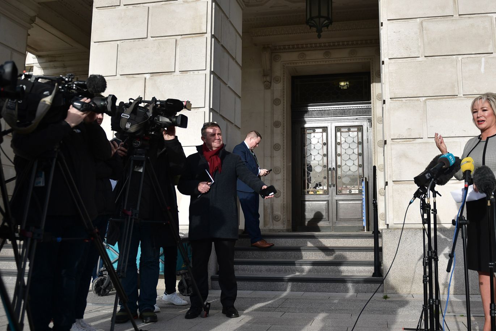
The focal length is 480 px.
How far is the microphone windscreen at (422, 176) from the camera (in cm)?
296.7
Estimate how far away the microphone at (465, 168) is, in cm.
284.4
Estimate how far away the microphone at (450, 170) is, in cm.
306.1
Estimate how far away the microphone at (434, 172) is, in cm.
297.5
